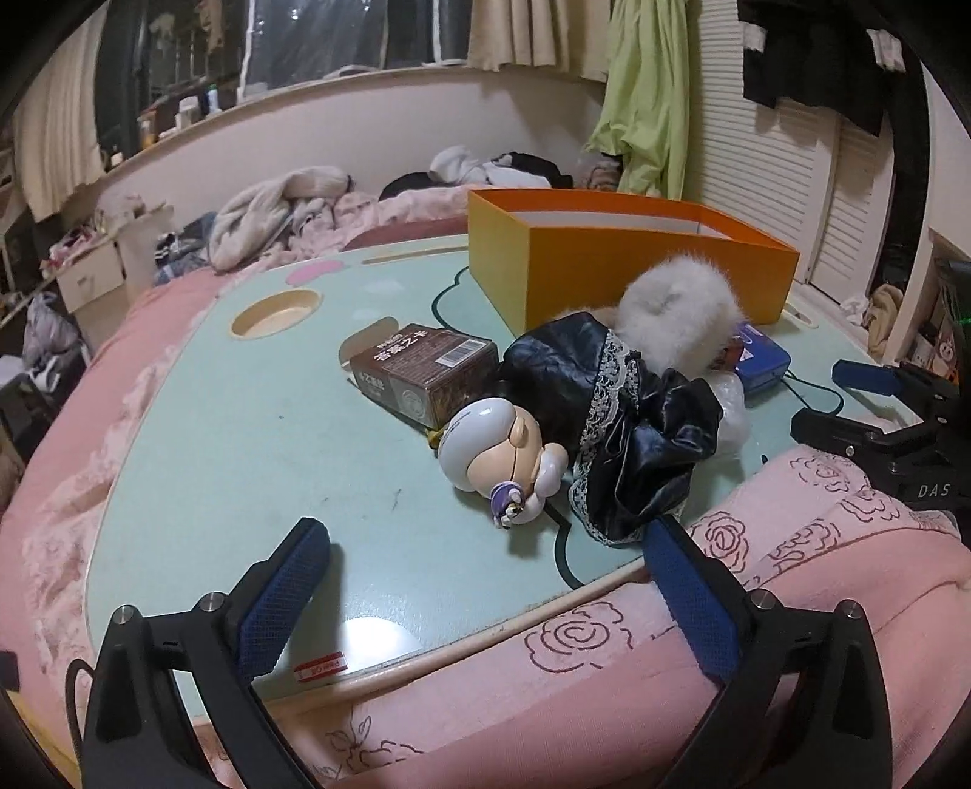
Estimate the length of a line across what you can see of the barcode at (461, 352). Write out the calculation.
Physical span ≈ 1.9 cm
Opposite edges: (442, 365), (481, 340)
Apparent span = √((481 − 442)² + (365 − 340)²) = 46 px
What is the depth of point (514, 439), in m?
0.109
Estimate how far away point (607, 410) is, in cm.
11.0
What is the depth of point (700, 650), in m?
0.064
